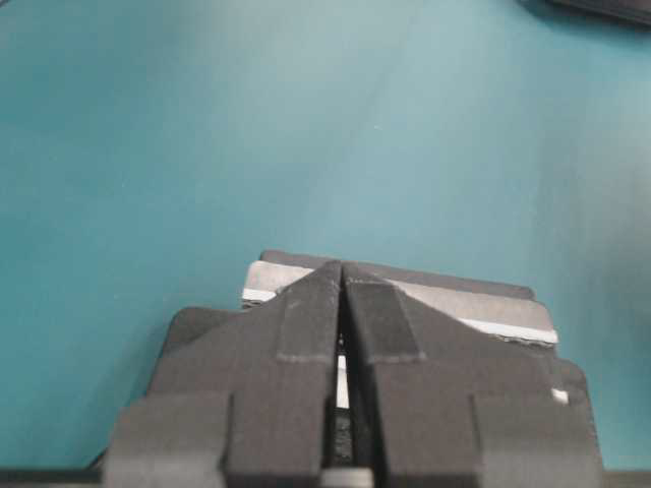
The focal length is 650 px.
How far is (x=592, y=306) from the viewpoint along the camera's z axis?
0.298 m

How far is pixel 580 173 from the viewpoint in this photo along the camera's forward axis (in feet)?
1.196

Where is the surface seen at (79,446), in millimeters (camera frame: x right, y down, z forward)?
(-83, 73, 227)

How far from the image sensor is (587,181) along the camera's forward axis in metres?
0.361

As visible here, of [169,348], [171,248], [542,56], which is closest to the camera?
[169,348]

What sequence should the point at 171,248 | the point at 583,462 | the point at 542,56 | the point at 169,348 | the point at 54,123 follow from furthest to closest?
1. the point at 542,56
2. the point at 54,123
3. the point at 171,248
4. the point at 169,348
5. the point at 583,462

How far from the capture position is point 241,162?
1.116 ft

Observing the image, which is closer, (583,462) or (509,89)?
(583,462)

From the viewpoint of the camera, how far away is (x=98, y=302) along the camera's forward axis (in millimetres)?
270

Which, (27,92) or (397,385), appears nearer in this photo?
(397,385)

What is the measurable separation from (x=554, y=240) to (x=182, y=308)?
7.39 inches

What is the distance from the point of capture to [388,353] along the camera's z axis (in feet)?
0.296

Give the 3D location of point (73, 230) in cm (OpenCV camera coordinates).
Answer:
(-11.0, -0.5, 29.6)

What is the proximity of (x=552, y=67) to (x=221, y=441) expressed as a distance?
1.413 ft

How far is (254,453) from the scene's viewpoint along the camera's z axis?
2.81 inches

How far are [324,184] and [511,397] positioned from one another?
262 mm

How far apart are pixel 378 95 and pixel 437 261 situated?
135mm

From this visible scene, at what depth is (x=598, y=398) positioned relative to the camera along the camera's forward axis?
0.265m

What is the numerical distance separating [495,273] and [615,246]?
0.072 meters

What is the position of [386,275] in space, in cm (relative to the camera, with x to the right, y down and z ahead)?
(2.5, 1.2, 22.5)

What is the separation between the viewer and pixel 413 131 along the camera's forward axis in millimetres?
375

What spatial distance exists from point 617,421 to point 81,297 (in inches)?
8.85

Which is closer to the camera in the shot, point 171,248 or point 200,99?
point 171,248
